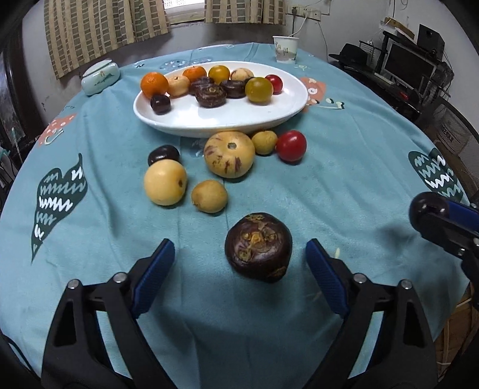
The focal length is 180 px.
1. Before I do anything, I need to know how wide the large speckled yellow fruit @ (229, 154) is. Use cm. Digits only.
4.5
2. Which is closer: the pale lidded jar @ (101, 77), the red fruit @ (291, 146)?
red fruit
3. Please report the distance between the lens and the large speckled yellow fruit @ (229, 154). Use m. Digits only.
0.150
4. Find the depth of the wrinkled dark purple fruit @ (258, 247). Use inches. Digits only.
4.2
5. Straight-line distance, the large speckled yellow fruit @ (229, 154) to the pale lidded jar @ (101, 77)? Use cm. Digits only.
53.4
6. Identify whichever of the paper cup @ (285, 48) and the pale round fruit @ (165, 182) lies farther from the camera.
paper cup
